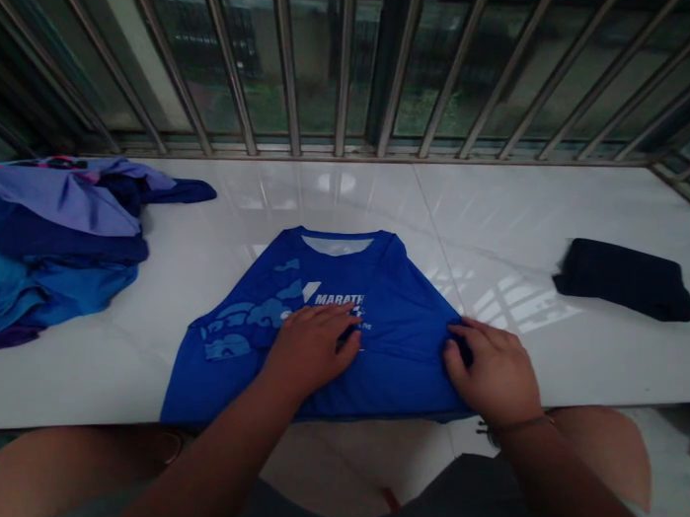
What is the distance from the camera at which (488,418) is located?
0.344m

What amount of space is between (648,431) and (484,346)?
1213 millimetres

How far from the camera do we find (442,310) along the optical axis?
0.472 metres

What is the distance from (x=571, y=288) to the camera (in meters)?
0.498

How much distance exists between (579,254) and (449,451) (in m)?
0.819

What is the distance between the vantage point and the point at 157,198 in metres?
0.603

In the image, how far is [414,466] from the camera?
32.59 inches

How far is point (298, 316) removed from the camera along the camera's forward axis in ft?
1.397

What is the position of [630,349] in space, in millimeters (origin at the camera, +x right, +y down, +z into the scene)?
(740, 313, 784)

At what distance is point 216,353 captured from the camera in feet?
1.318

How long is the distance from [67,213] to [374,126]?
25.82 inches

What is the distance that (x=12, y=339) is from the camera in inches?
15.75

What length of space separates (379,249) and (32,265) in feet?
1.718

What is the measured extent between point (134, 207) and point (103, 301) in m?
0.242

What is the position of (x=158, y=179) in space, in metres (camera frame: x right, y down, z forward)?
(-0.358, -0.199, 0.596)

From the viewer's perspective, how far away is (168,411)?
0.359m

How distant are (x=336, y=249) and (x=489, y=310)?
3.186ft

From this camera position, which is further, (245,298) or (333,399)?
(245,298)

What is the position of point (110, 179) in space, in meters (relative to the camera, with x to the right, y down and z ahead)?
(-0.405, -0.180, 0.535)
